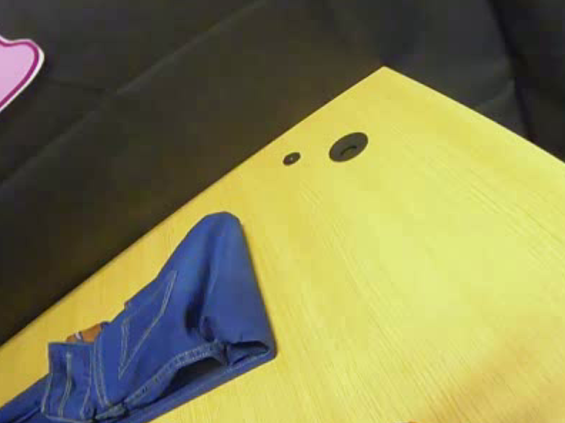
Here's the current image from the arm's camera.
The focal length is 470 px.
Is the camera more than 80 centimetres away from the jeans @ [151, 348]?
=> no
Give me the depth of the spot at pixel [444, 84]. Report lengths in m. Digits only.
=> 0.775
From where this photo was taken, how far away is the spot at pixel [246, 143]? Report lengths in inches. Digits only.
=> 28.0
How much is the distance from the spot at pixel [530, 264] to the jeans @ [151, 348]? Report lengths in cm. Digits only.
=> 37.1
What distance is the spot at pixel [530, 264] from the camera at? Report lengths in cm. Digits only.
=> 33.3
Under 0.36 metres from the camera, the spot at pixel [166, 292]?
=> no
